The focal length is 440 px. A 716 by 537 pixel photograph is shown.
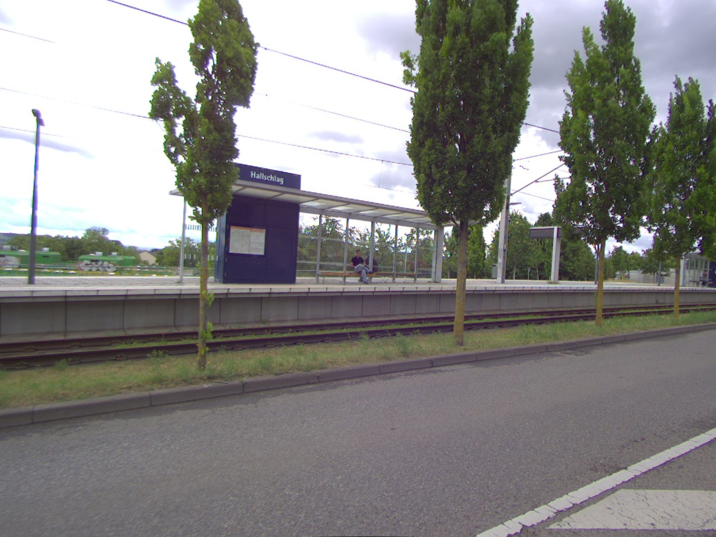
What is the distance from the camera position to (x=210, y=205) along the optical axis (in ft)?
22.0

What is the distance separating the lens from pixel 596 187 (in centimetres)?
1204

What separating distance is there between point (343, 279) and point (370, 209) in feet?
9.97

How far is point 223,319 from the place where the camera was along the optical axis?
12.5 metres

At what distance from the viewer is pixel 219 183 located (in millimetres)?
6534

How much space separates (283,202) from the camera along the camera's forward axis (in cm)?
1502

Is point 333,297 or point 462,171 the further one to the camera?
point 333,297

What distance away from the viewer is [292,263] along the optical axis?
602 inches

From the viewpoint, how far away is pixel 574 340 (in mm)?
8999

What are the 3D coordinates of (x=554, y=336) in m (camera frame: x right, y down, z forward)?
(3.96, 1.32, 8.80)

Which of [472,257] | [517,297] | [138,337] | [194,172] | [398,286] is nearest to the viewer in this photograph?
[194,172]

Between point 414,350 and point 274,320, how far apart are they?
670 cm

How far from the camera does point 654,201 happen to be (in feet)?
52.5

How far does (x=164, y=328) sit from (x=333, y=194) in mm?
6320

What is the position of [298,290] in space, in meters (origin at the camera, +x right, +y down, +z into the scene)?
(-1.76, 0.62, 13.13)

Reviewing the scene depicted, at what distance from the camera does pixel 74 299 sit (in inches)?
420

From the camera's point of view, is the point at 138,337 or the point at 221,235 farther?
the point at 221,235

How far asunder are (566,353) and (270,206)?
407 inches

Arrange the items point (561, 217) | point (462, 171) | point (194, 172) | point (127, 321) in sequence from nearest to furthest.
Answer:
1. point (194, 172)
2. point (462, 171)
3. point (127, 321)
4. point (561, 217)

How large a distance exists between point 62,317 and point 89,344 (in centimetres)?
171

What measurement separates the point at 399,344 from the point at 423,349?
1.36 ft

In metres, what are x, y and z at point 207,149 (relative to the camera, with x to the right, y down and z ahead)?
(-2.14, -1.62, 6.33)

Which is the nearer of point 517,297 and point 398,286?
point 398,286
